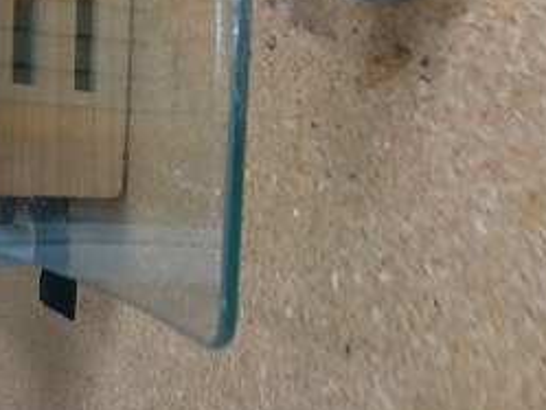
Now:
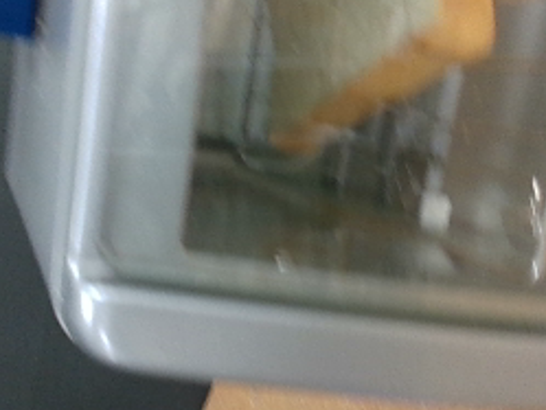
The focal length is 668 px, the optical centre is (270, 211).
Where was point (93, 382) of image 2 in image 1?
out of view
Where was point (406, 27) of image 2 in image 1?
out of view
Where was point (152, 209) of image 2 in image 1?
out of view
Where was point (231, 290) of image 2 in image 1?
out of view
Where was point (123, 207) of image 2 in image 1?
out of view
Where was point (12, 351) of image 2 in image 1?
out of view
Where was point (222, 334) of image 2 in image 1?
out of view
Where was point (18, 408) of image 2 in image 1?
out of view
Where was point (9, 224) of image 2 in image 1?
out of view
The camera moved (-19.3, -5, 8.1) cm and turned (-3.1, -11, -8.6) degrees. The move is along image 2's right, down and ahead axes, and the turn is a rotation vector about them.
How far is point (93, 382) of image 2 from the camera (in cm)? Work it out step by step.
Same point in image 1: out of view, so can't triangulate
Estimated depth ≈ 66.5 cm
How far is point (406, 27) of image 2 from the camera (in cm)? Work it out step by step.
Same point in image 1: out of view, so can't triangulate
Estimated depth ≈ 19.2 cm
